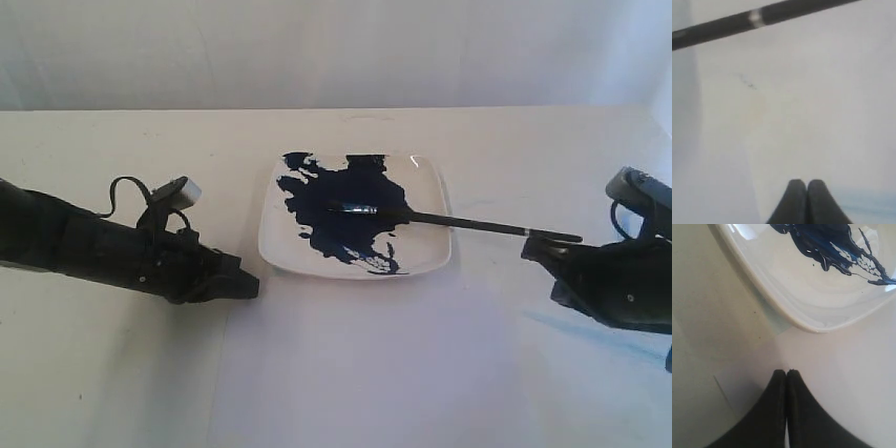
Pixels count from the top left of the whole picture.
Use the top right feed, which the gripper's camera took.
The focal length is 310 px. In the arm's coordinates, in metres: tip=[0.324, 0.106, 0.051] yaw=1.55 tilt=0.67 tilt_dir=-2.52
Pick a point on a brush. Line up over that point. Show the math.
Brush: pixel (725, 24)
Spot straight below the gripper: (839, 199)
Offset right in the image ~ -0.051 m
Offset up in the image ~ 0.089 m
Image right, in the arm's axes = (cos(yaw), sin(yaw)) = (cos(1.55), sin(1.55)) = (0.021, 1.000)
Image up, in the arm's axes = (-sin(yaw), cos(yaw)) = (-1.000, 0.021)
Move = offset right * image right + offset up * image up = -0.051 * (0.021, 1.000) + 0.089 * (-1.000, 0.021) = (-0.090, -0.049) m
Target = tip + move = (0.324, 0.106) + (-0.090, -0.049) = (0.234, 0.057) m
Length of the move = sqrt((-0.090)**2 + (-0.049)**2) = 0.102 m
Lined up to begin with (within 0.02 m)? 0.102 >= 0.02, so no
